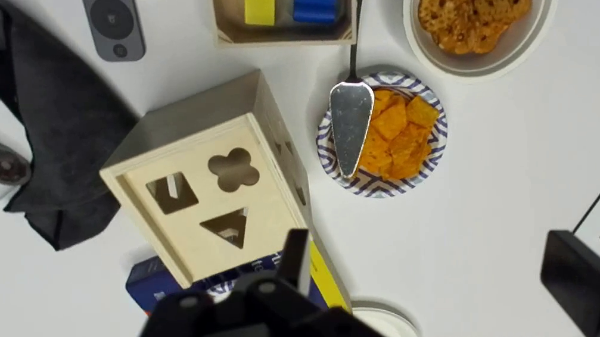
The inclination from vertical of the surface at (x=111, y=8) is 87 deg.
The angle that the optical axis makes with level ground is 64 deg.
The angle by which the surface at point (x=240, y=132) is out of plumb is 80 deg.
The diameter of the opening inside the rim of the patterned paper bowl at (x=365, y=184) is 13.5 centimetres.
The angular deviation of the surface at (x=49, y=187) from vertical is 66 deg.
